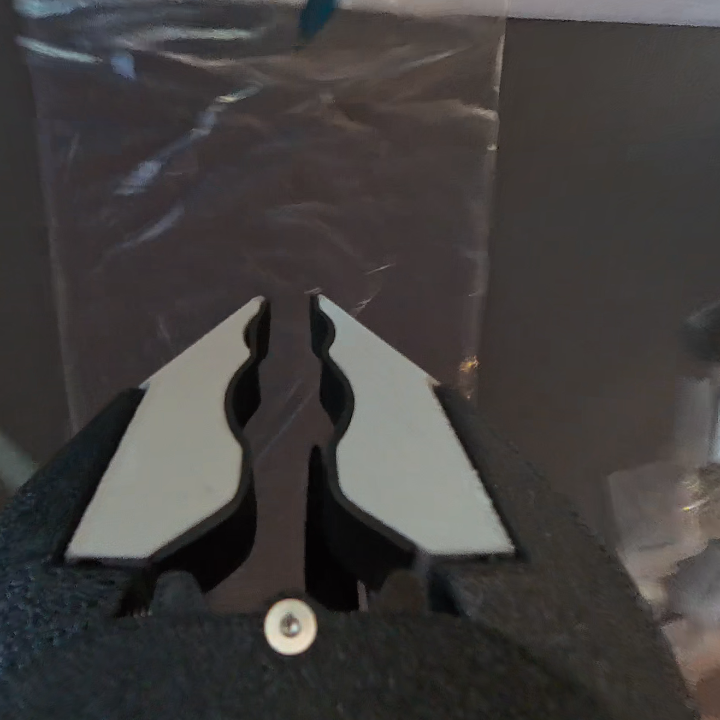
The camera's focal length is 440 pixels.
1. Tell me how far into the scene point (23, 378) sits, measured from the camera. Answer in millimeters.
160 mm
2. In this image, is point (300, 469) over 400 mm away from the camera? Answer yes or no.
No
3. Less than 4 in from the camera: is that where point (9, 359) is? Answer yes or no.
No
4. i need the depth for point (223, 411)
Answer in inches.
3.4 in
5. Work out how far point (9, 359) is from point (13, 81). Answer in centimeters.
10.3 cm
